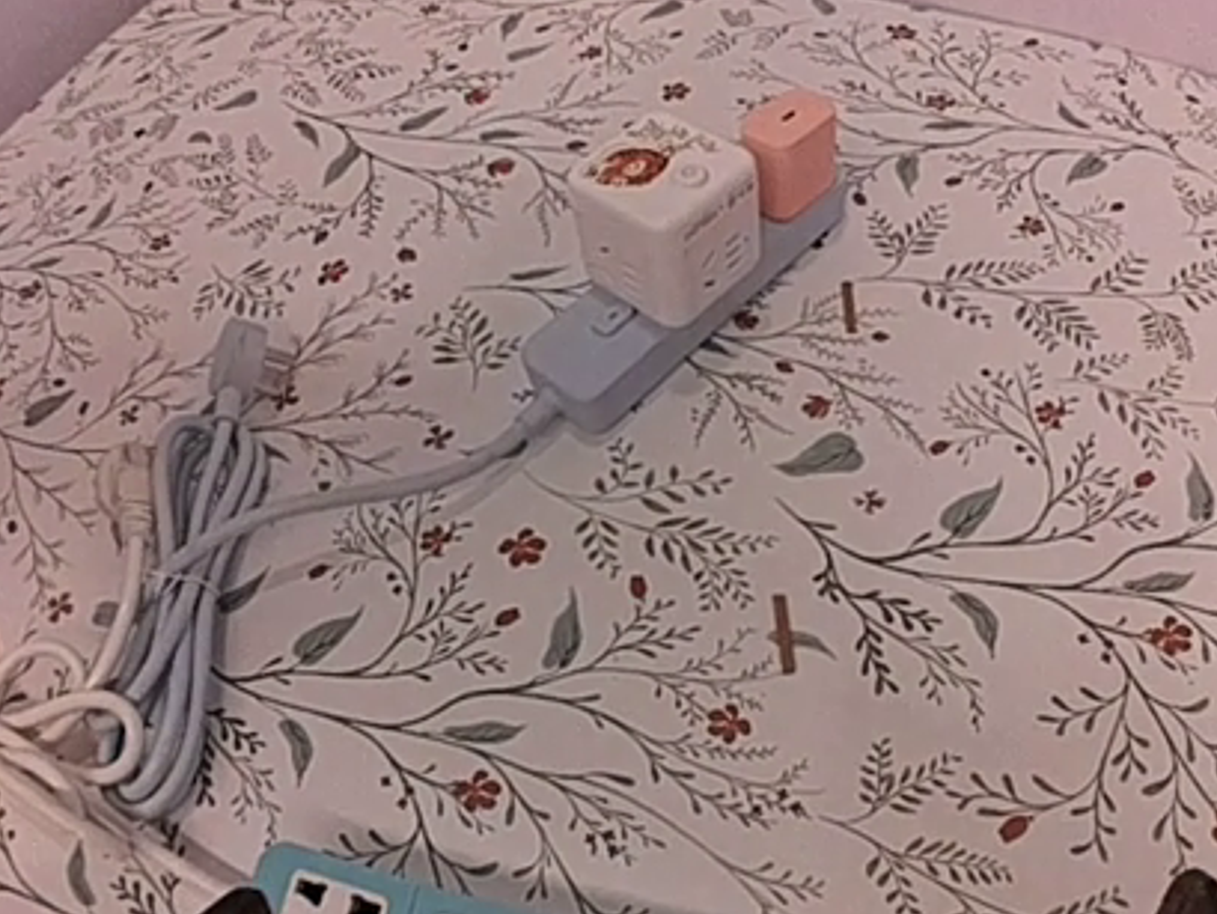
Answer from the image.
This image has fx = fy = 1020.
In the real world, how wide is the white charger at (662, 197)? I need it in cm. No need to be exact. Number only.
8
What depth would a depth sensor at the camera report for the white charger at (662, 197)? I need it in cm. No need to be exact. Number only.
36
